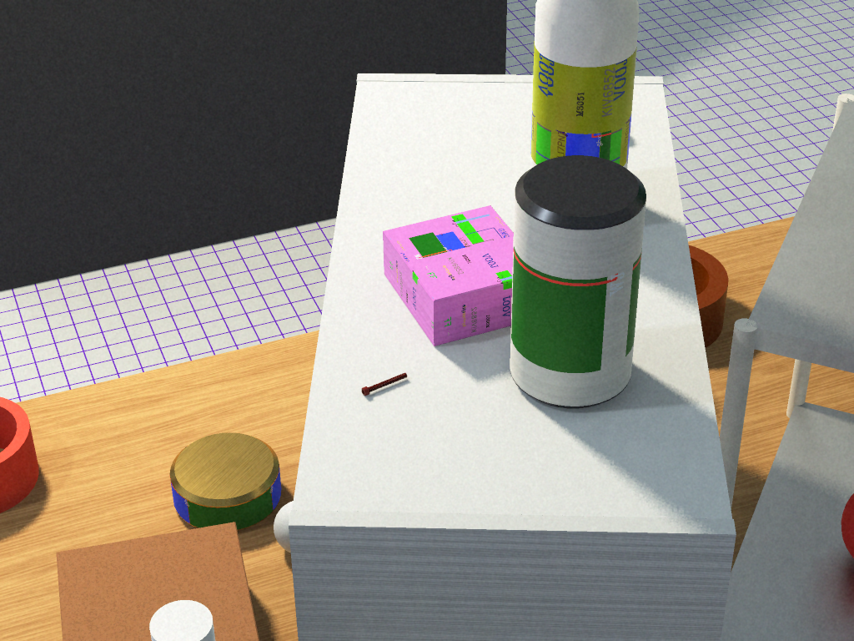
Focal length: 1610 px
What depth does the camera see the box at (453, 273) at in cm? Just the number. 90.2
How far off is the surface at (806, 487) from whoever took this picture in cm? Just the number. 125.2
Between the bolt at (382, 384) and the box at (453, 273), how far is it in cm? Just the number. 7.9
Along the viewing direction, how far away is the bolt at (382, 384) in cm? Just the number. 87.0
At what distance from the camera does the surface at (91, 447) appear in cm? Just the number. 132.2
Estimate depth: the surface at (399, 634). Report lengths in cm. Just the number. 83.2
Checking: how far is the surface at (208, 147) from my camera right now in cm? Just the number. 257.7
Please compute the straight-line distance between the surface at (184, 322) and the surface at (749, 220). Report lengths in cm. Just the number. 96.9
